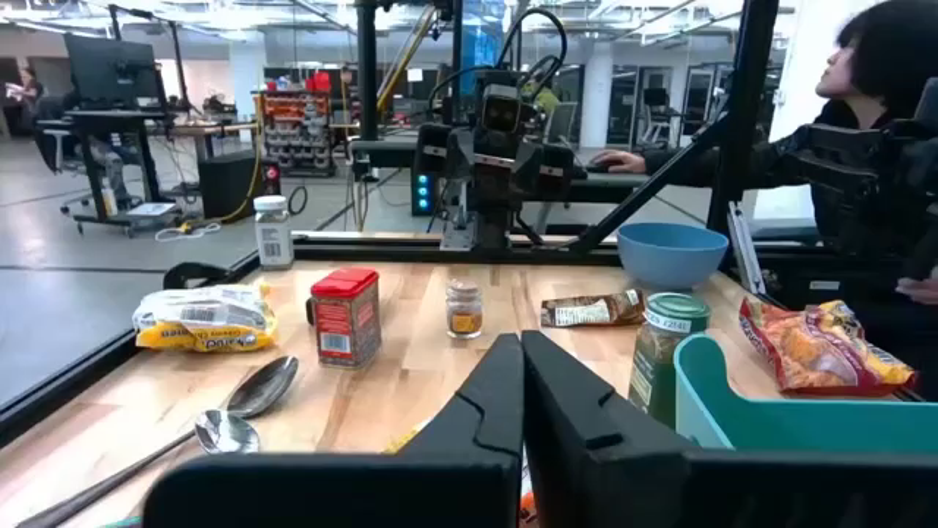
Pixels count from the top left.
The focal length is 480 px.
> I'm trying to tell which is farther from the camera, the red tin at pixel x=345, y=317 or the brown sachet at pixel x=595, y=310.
Farther: the brown sachet
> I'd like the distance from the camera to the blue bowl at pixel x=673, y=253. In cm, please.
61.8 cm or so.
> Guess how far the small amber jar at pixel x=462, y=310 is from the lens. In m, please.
Its depth is about 0.514 m.
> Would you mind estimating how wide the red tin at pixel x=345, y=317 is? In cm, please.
roughly 6.8 cm
